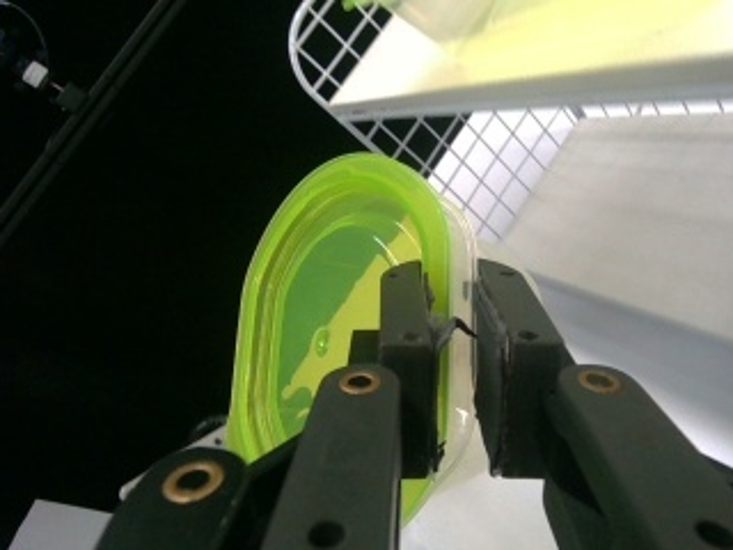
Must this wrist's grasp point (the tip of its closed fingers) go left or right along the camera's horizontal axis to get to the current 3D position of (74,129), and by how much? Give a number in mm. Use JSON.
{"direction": "left", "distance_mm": 591}

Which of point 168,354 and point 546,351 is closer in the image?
point 546,351

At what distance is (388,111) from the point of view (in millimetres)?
272

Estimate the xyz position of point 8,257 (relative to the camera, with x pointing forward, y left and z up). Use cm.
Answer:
(104.8, 71.4, 3.4)

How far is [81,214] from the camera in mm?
1073

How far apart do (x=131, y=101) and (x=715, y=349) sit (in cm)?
110.4

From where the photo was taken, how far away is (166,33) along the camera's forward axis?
3.393ft

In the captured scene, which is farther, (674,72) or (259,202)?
(259,202)

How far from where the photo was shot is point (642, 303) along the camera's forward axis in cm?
29.3

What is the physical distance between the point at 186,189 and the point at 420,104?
99.8 centimetres

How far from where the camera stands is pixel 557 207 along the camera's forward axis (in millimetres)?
393

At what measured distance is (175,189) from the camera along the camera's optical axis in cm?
112.5

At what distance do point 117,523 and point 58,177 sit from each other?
1165 millimetres

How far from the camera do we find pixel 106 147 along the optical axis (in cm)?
105.2

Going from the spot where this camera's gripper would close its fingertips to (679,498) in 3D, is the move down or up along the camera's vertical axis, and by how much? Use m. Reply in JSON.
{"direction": "down", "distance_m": 0.017}

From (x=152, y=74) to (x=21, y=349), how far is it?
2.110 ft

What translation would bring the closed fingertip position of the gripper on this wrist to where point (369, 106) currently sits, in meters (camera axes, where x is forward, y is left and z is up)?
(0.174, 0.015, 0.103)

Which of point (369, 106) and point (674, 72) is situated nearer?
point (674, 72)

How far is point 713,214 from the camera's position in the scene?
28.5cm

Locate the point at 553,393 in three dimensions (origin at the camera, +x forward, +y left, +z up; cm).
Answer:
(7.6, -2.9, -1.8)

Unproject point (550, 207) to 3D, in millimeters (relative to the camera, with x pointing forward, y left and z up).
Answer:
(399, -152, 56)

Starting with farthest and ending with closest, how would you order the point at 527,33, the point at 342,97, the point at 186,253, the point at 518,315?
the point at 186,253
the point at 342,97
the point at 527,33
the point at 518,315

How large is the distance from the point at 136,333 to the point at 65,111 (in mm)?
491

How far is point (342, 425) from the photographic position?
0.067 meters

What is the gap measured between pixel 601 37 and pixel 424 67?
11.0 centimetres

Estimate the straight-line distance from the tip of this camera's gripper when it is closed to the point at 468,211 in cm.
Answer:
39.5

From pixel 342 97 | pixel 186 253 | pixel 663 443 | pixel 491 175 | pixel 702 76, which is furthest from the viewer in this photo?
pixel 186 253
